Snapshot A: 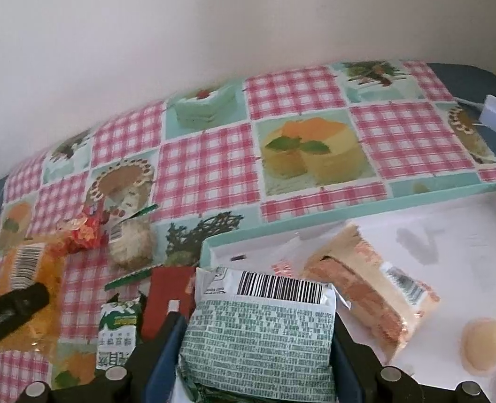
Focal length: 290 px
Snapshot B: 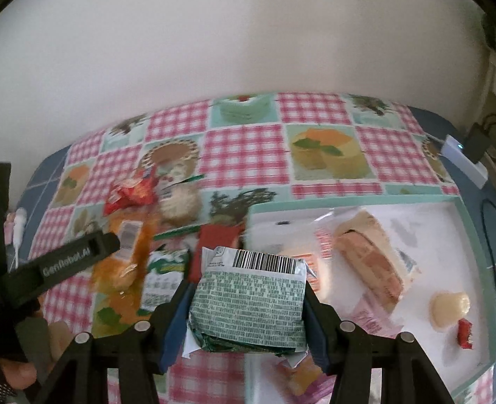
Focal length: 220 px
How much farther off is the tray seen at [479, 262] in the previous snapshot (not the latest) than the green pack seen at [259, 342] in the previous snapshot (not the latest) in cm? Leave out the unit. 9.7
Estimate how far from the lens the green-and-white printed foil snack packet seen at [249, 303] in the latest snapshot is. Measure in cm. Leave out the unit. 9.1
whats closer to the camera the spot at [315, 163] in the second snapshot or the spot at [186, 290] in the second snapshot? spot at [186, 290] in the second snapshot
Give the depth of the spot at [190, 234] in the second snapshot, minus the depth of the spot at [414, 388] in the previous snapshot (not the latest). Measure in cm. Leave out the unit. 17.3
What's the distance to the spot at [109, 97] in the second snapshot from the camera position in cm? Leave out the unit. 37.9
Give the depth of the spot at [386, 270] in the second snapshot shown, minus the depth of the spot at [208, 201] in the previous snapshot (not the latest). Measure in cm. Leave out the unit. -14.5
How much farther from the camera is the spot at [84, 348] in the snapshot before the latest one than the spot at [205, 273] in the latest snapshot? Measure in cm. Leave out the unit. 12.0
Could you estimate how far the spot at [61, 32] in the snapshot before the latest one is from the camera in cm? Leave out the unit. 32.4
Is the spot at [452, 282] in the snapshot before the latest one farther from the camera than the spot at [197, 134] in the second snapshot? No
